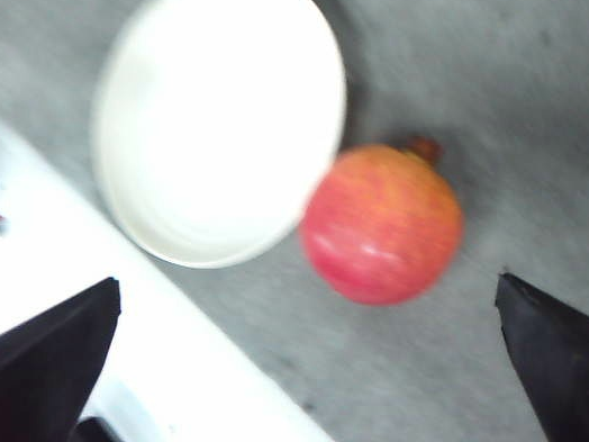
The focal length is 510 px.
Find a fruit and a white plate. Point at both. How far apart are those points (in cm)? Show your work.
Fruit: at (380, 231), depth ≈ 22.5 cm
White plate: at (220, 109), depth ≈ 36.3 cm
Gap across the image ≈ 11.8 cm
Depth gap = 36.3 - 22.5 = 13.8 cm
Total distance = sqrt(gap across the image^2 + depth gap^2) = sqrt(11.8^2 + 13.8^2) = 18.2 cm
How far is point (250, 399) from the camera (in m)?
0.331
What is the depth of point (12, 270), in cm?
45.4
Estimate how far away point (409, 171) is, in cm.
23.3
